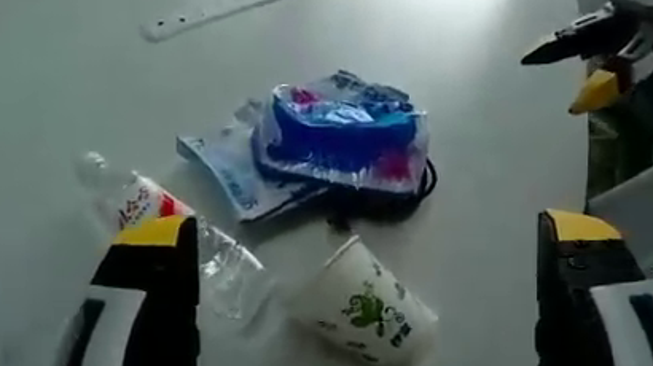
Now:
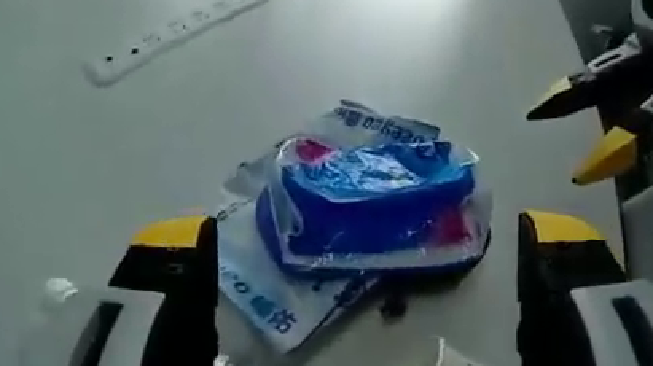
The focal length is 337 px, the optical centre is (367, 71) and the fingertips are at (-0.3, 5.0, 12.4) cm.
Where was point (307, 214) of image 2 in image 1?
[285, 132]
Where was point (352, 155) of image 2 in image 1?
[335, 105]
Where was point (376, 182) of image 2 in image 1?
[343, 119]
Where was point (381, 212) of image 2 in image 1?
[340, 140]
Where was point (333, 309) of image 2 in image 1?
[288, 201]
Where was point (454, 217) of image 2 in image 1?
[400, 157]
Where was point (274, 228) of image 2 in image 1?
[260, 138]
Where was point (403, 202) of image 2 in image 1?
[357, 135]
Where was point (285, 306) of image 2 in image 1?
[254, 193]
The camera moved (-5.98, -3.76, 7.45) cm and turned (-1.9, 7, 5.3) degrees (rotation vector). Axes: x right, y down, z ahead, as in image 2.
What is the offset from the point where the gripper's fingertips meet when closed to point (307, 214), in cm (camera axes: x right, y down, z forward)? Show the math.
Match in image 1: (285, 132)
Lens distortion: too large to triangulate
Depth by eye ≈ 18.9 cm
Right of the camera ≈ -3.6 cm
Down from the camera ≈ 8.7 cm
From the fingertips = (right, down, depth) − fingertips = (-3.6, 8.7, 18.9) − (-0.3, 5.0, 12.4) = (-3.3, 3.7, 6.5) cm
Between the fingers? no
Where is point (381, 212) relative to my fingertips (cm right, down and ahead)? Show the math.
Match in image 1: (340, 140)
Lens distortion: too large to triangulate
Depth by eye ≈ 19.6 cm
Right of the camera ≈ 0.8 cm
Down from the camera ≈ 8.7 cm
From the fingertips = (right, down, depth) − fingertips = (0.8, 8.7, 19.6) − (-0.3, 5.0, 12.4) = (1.1, 3.7, 7.2) cm
Between the fingers? no
